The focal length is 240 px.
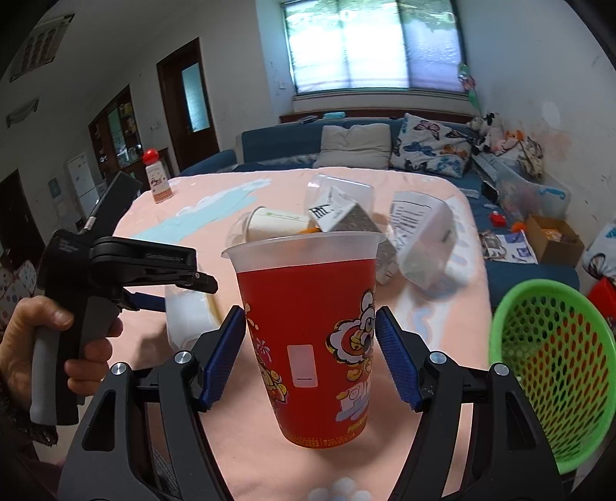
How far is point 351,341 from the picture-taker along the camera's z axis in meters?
0.10

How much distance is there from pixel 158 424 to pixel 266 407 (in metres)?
0.12

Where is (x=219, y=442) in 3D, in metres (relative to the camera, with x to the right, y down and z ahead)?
(-0.075, 0.159, 0.135)

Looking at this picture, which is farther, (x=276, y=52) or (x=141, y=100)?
(x=141, y=100)

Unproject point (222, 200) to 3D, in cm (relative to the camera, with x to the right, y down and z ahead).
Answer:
(-23.2, -12.5, 58.9)

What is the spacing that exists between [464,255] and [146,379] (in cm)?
36.4

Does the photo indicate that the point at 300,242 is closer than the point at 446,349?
Yes

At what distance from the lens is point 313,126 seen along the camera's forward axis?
6.223 feet

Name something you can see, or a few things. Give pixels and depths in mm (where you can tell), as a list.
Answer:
- green basket [550,374]
- red cup [308,338]: 94 mm

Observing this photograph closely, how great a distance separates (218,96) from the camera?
2.11 metres

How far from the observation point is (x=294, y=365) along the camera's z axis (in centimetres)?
9.5

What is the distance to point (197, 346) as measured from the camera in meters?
0.08

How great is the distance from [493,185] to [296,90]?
2.46 metres

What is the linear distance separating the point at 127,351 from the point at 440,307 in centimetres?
38.3

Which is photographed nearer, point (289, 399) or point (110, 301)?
point (289, 399)

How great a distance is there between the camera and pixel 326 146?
74.15 inches

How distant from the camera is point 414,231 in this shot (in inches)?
8.67

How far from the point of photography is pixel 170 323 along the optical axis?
21.1 cm
